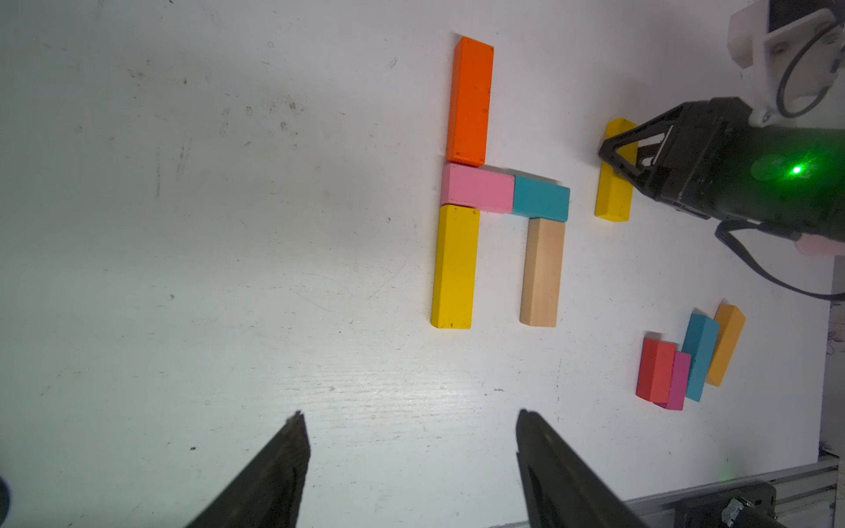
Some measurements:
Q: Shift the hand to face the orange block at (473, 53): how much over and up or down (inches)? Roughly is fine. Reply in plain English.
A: 2 inches to the right and 5 inches up.
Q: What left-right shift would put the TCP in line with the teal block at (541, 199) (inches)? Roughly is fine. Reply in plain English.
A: That's 4 inches to the right.
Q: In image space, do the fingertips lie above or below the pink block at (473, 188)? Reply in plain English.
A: The fingertips appear below the pink block at (473, 188) in the picture.
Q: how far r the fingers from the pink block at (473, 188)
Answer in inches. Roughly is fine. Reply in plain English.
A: I estimate 7 inches.
